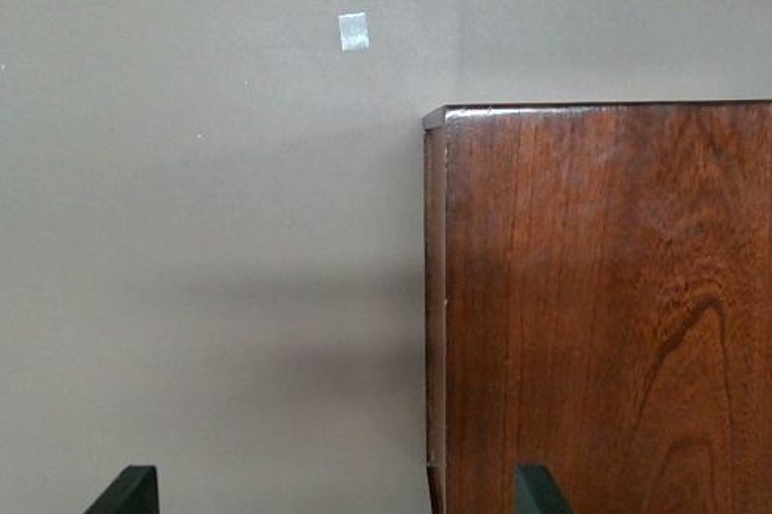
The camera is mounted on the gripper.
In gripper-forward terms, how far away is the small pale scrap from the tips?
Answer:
0.385 m
